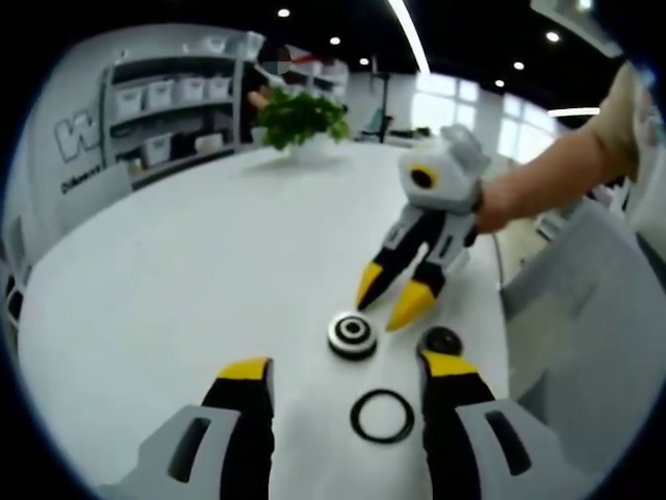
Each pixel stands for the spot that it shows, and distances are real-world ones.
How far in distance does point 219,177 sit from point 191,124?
2.11 meters

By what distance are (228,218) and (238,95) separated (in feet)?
7.01

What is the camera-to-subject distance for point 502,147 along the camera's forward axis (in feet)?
11.35

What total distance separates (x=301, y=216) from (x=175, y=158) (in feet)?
6.92

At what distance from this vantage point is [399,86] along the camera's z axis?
148.58 inches

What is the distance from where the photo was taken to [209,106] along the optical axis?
6.000 feet

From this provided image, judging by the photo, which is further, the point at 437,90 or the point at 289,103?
the point at 437,90

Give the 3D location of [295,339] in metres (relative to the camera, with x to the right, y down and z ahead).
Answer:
(-0.041, 0.076, 0.188)

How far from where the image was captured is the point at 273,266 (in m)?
0.27

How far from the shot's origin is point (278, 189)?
20.83 inches

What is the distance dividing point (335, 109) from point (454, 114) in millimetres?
4614

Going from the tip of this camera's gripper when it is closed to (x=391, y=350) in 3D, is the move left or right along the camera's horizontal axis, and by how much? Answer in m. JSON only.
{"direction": "right", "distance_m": 0.043}

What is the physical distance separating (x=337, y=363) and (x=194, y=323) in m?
0.15

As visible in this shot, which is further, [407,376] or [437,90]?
[437,90]

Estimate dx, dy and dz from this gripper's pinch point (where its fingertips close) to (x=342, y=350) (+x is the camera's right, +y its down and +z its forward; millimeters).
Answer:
(-2, 17, 49)

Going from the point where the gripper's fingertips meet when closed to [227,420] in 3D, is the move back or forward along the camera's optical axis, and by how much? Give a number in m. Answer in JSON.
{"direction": "back", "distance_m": 0.063}

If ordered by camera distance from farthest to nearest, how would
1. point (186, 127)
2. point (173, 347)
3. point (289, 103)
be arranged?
point (186, 127)
point (289, 103)
point (173, 347)

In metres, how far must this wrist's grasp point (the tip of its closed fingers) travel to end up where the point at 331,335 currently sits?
0.06

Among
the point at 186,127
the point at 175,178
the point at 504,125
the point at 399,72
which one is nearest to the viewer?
the point at 175,178

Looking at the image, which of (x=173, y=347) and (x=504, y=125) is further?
(x=504, y=125)

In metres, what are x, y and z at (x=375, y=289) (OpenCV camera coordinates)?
(0.035, 0.034, 0.218)

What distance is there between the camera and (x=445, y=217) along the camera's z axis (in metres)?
0.20

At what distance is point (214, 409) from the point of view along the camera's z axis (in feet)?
0.19

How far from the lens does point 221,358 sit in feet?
0.52

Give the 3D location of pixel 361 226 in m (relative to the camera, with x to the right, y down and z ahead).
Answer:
(0.036, -0.049, 0.374)

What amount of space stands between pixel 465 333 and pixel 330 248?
0.21 metres

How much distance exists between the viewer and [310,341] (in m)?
0.19
